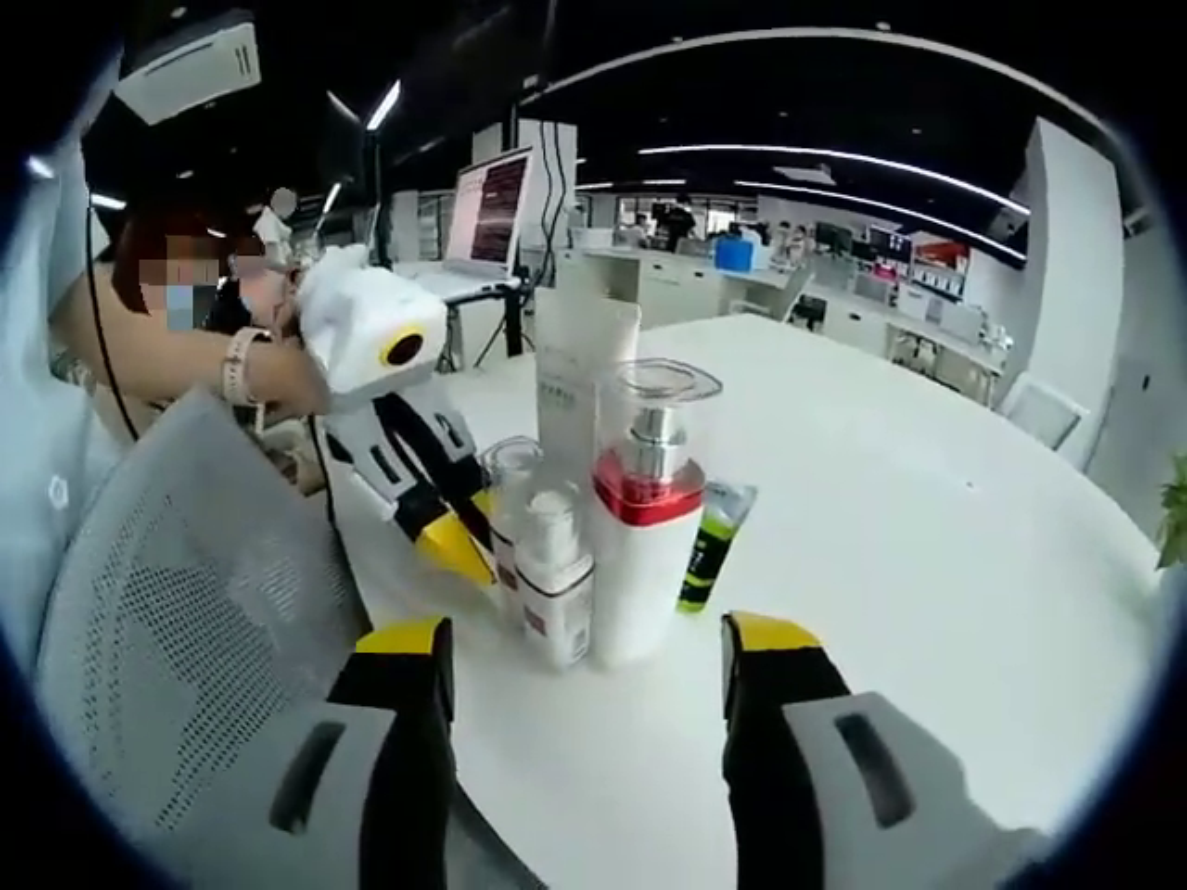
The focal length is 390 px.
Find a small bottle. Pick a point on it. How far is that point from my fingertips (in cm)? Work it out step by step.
Where the fingertips would meet: at (622, 605), depth ≈ 12.8 cm
Small bottle: at (553, 564), depth ≈ 15.3 cm
Forward = object depth − fingertip depth = 15.3 − 12.8 = 2.5 cm
Right of the fingertips ≈ -2.6 cm
Down from the fingertips ≈ -0.7 cm
Distance = √(forward² + right² + down²) = √(2.5² + (-2.6)² + (-0.7)²) = 3.7 cm
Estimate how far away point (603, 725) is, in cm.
16.5
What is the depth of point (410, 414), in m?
0.22
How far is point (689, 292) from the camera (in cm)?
263.0
